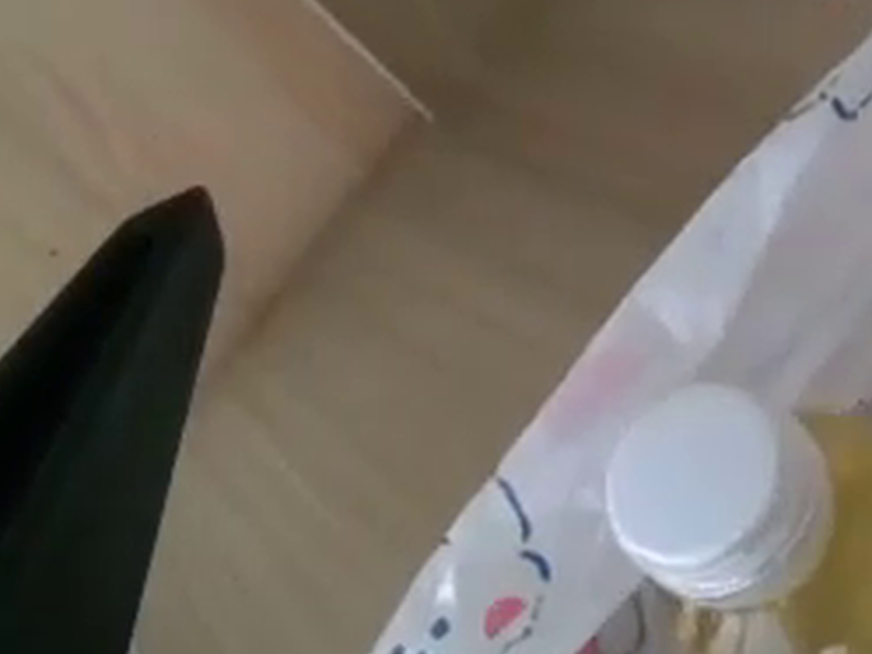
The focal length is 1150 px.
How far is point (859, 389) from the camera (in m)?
0.319
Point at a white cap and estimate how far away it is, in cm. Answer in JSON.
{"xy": [723, 498], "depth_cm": 20.5}
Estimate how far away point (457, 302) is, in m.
0.563
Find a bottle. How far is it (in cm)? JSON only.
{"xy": [863, 631], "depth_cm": 22.1}
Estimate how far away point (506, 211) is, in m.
0.582
